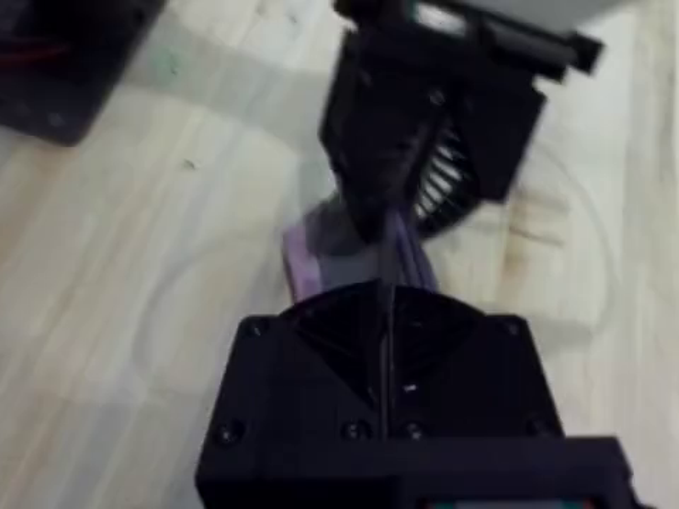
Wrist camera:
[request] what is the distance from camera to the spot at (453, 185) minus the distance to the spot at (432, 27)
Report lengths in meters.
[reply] The spot at (453, 185) sits 0.063 m further back.
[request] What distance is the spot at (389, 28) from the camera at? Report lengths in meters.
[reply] Approximately 0.177 m.
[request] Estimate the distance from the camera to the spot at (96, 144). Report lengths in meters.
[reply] I'd estimate 0.343 m.
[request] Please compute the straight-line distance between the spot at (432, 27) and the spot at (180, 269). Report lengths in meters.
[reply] Roughly 0.212 m in a straight line.
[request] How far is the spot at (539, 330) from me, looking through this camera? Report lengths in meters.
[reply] About 0.346 m.
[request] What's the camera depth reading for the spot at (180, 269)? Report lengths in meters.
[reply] It's roughly 0.322 m from the lens.
